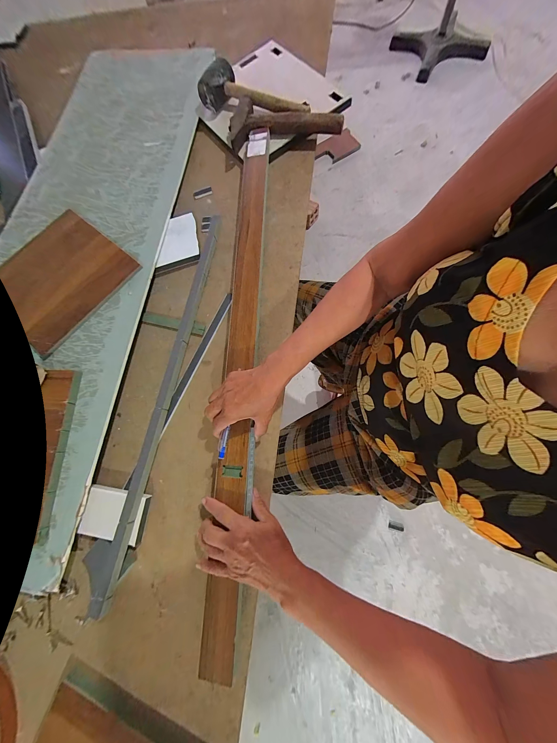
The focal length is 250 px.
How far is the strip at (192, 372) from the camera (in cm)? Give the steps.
Edge pixels: (231, 298), (161, 433)
Real span ≈ 28.5 cm
Span in pixels = sqrt((231 - 161)^2 + (433 - 298)^2) = 152 px
Depth = focal length * real span / span in pixels = 250 * 28.5 / 152 = 46.9 cm
